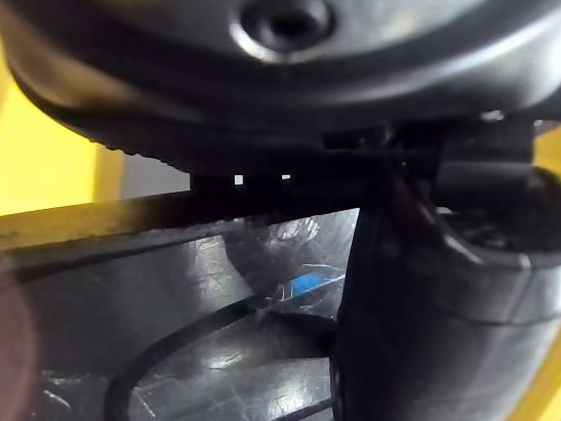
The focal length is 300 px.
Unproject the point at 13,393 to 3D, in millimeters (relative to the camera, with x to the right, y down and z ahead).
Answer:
(-68, 47, 74)

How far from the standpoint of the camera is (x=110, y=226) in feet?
0.252

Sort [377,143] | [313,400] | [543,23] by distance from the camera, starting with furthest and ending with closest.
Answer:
[313,400] > [377,143] > [543,23]

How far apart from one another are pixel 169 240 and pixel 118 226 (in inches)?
0.50

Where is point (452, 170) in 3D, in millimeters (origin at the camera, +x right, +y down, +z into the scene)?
(30, -7, 54)

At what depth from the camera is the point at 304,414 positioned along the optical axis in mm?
104

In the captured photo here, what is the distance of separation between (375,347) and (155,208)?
0.219 feet

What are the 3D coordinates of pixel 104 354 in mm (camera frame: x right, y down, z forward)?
(-48, 39, 81)

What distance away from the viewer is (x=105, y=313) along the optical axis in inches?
3.07

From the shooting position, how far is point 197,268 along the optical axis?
0.271 ft

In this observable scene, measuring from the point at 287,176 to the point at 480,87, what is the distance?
53mm

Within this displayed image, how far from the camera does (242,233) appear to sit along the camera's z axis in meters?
0.083

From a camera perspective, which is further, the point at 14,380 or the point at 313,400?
the point at 313,400

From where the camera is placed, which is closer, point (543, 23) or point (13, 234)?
point (543, 23)

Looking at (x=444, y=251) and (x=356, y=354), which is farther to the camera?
(x=356, y=354)

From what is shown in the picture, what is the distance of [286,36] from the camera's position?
0.146 ft

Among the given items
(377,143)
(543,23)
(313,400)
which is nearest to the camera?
(543,23)

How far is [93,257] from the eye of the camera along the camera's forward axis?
7.4 cm

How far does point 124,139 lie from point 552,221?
3.09 inches

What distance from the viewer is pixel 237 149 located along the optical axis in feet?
0.212

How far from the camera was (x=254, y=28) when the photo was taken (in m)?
0.043

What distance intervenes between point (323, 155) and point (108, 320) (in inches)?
2.71
